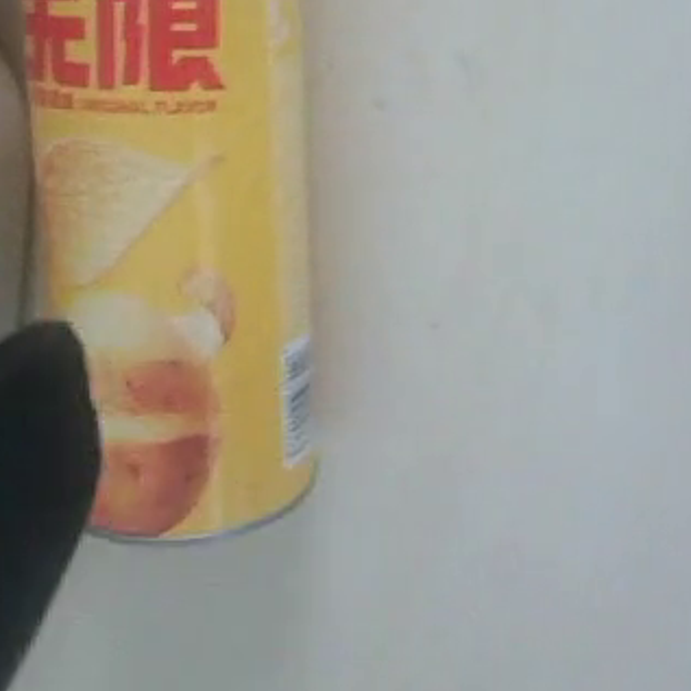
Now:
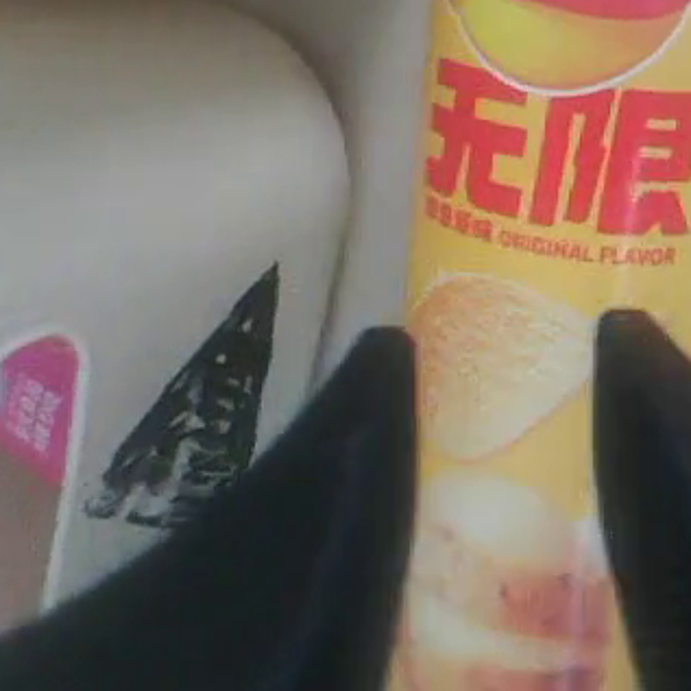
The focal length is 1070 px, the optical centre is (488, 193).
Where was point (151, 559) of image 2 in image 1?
on the gripper
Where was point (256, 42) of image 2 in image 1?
out of view
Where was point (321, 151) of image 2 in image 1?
out of view
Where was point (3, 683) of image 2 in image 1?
on the gripper
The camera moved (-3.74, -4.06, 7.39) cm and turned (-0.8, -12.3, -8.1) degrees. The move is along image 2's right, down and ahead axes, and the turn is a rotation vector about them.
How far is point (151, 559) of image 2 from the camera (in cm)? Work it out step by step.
Match in image 1: it moves with the camera, so can't triangulate
Depth by eye ≈ 7.8 cm
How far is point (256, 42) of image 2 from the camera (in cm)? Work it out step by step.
Match in image 1: out of view, so can't triangulate
Depth by eye ≈ 24.8 cm
